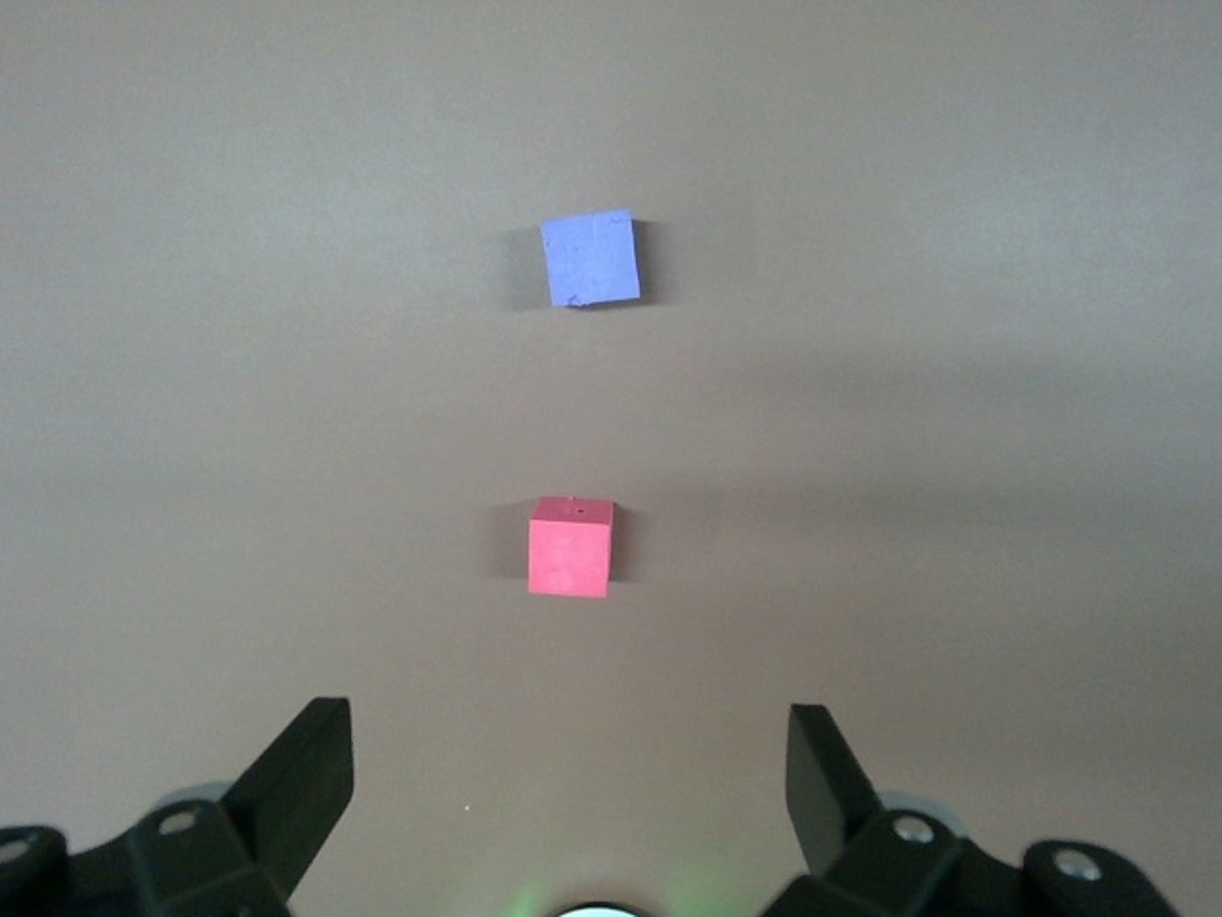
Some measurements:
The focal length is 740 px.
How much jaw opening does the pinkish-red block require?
2.4 inches
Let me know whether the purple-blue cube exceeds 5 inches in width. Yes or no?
No
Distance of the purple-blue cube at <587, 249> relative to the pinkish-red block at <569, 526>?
7.8 inches
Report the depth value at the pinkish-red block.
21.7 inches
